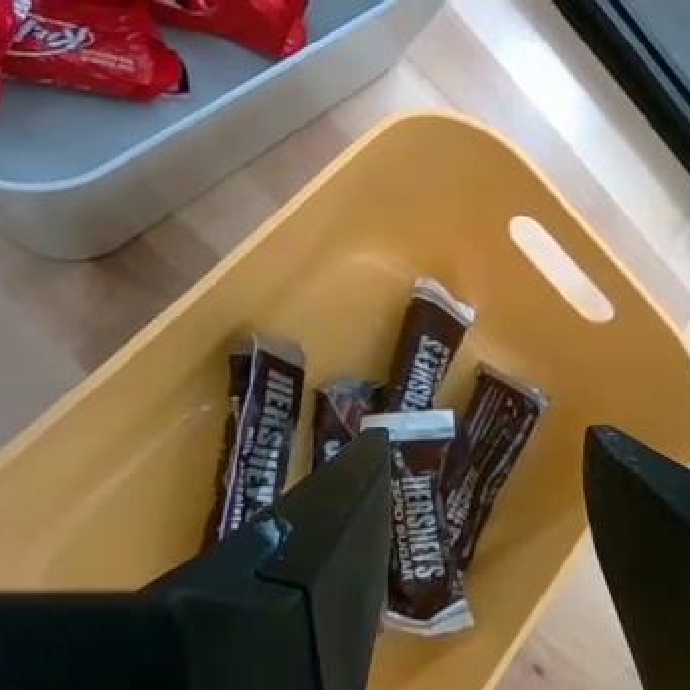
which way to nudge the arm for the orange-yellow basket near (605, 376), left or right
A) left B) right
B) right
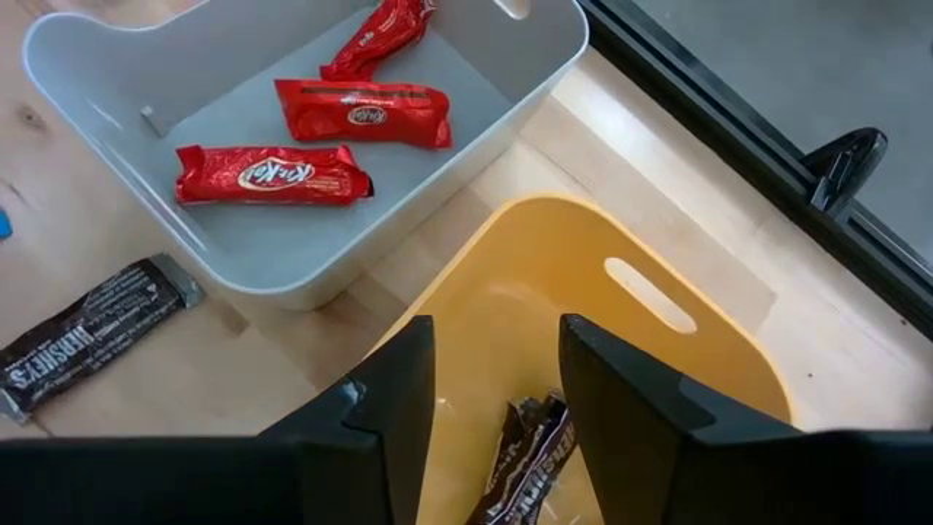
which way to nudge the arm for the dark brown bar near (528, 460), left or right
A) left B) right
B) right
